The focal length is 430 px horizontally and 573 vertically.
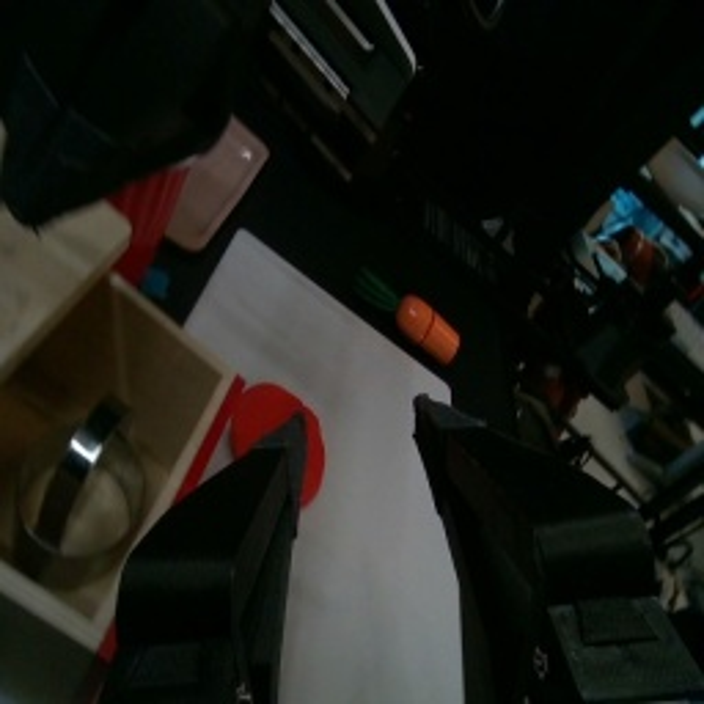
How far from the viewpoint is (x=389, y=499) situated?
1.212 ft

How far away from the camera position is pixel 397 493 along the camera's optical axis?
37.8cm

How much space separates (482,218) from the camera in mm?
808

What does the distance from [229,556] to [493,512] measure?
0.174 ft

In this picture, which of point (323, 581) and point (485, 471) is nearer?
point (485, 471)

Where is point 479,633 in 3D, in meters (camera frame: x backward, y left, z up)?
(-0.104, -0.030, -0.050)

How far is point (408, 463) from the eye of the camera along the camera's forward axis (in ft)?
1.328

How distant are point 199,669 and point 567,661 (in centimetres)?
5.8

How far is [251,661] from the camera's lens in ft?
0.318

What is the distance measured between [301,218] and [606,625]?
0.479 meters

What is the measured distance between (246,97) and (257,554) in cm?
59.1

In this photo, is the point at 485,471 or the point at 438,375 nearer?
the point at 485,471

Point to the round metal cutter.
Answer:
(70,485)

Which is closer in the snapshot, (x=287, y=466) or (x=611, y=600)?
(x=611, y=600)

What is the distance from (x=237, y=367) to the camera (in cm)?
34.9

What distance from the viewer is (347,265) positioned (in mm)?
517

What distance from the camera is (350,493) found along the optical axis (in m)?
0.349

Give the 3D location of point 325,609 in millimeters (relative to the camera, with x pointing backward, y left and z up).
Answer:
(-289, 20, -127)
